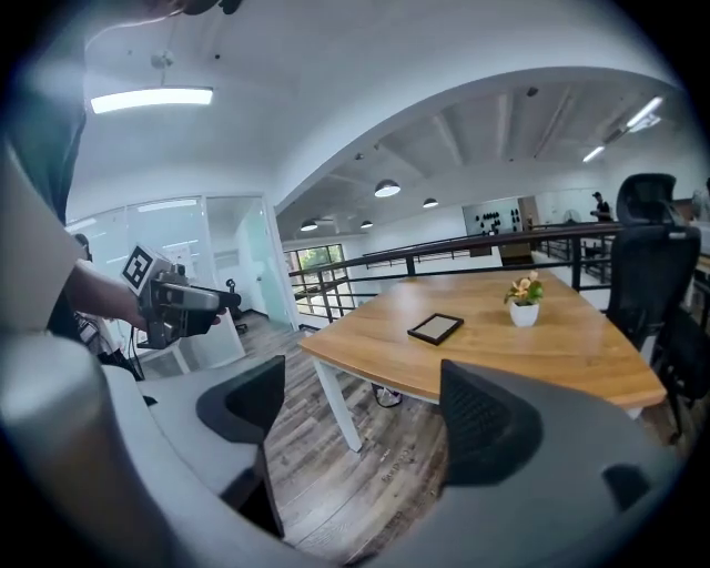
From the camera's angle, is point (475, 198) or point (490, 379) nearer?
point (490, 379)

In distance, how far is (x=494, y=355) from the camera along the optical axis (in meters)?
0.302

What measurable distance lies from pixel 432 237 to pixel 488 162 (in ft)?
10.570

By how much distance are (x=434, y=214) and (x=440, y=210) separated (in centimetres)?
28.6

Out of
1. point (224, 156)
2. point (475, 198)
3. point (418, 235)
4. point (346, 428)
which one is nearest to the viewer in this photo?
point (346, 428)

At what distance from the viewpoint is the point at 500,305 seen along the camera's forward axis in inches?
19.86

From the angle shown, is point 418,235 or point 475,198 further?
point 418,235

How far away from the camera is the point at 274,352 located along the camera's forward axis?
207.4 cm

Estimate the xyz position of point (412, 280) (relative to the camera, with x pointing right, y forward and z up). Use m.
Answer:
(0.406, 1.197, -0.007)

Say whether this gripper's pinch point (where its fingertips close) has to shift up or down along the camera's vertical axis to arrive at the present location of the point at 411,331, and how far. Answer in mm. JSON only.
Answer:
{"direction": "down", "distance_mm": 109}

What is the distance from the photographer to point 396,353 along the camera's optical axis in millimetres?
421

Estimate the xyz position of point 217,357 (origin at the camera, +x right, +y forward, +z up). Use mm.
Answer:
(-1924, 1795, -1091)

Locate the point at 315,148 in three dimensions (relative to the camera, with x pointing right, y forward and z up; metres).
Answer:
(-0.500, 1.689, 1.584)

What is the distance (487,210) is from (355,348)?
22.697ft

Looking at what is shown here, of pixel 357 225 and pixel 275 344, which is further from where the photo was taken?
pixel 357 225

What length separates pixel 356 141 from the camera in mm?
1376

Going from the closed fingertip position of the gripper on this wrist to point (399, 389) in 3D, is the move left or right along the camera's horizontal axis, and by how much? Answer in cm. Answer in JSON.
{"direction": "right", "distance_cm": 10.2}

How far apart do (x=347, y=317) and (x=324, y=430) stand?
2.744 ft

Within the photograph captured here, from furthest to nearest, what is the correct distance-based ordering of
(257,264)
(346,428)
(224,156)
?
(257,264) → (224,156) → (346,428)

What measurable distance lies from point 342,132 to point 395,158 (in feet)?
9.594

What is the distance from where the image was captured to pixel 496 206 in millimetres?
4601

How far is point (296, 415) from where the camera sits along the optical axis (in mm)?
1004

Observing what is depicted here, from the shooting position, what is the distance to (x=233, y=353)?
194.2 cm

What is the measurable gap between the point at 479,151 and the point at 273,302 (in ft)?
21.268

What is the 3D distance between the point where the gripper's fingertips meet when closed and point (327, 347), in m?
0.460

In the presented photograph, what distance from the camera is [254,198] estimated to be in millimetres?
2320

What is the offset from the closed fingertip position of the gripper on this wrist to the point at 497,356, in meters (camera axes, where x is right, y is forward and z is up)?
(0.327, 0.188, -0.124)
